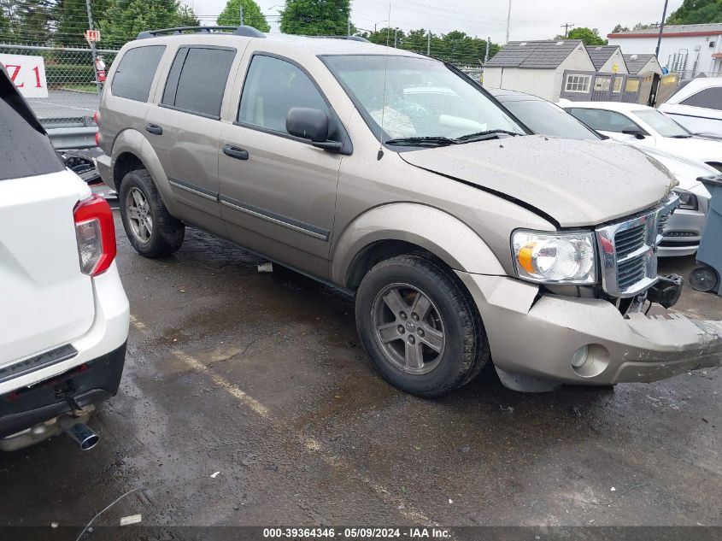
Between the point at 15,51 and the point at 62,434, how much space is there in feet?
45.1

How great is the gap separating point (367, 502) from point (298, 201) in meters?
1.95

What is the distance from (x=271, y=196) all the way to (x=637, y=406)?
2.63 meters

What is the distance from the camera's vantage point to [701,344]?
3.03 metres

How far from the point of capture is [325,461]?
2.82 metres

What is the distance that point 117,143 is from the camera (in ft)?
17.2

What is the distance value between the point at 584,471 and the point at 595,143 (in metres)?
2.15

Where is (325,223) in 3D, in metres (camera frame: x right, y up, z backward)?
(-0.22, 0.29, -3.66)

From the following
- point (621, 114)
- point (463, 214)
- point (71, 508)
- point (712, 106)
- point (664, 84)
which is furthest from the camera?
point (664, 84)

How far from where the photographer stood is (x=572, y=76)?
945 inches

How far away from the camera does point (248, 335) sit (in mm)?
4105

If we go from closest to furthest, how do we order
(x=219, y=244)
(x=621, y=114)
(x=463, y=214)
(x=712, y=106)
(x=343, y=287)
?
(x=463, y=214) < (x=343, y=287) < (x=219, y=244) < (x=621, y=114) < (x=712, y=106)

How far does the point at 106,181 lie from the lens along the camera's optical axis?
18.4 feet

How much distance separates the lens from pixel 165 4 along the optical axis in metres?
17.2

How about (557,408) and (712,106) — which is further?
(712,106)

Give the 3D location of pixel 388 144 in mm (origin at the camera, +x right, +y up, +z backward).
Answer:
(160, 740, -3418)

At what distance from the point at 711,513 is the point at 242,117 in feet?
11.8

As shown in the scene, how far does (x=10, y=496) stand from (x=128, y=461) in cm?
49

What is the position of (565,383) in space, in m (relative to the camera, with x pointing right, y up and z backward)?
(1.01, -0.56, -2.89)

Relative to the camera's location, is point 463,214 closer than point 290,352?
Yes

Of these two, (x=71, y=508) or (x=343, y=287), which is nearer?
(x=71, y=508)

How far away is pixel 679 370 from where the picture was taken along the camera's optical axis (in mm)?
3000

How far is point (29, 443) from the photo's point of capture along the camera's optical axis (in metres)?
2.29
